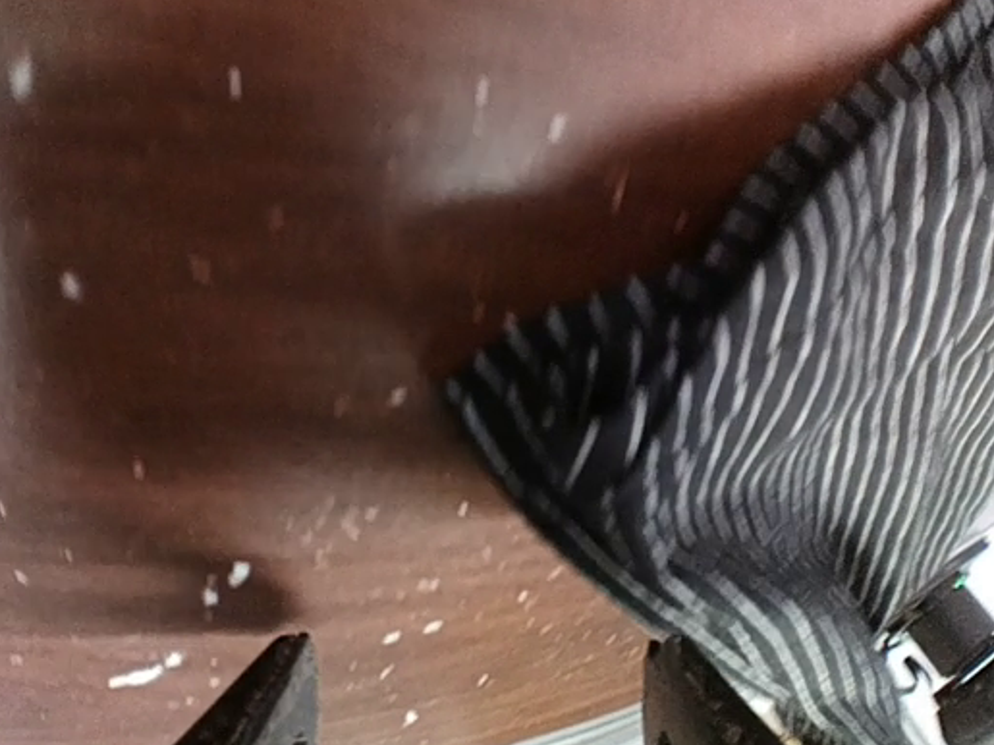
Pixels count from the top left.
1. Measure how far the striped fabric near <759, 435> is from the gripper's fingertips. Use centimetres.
I estimate 5.7 cm.
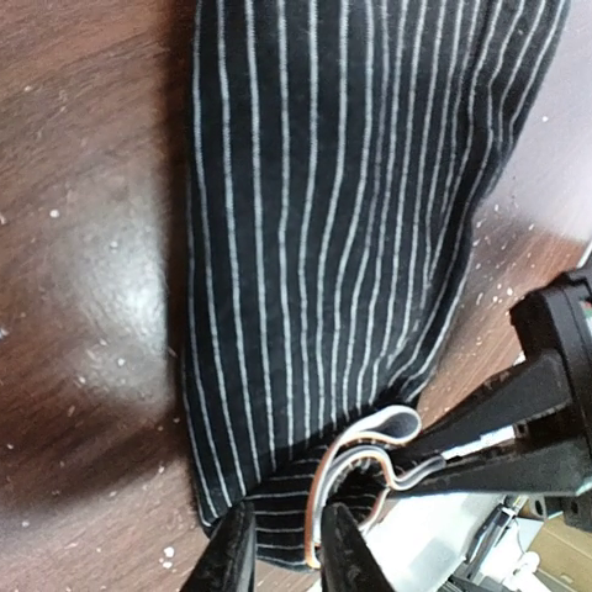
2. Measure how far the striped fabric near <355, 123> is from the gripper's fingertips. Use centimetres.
I estimate 9.6 cm.
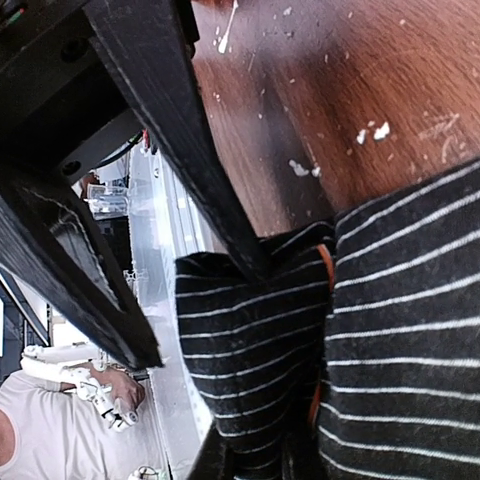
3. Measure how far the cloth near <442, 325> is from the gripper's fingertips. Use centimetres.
I estimate 6.4 cm.
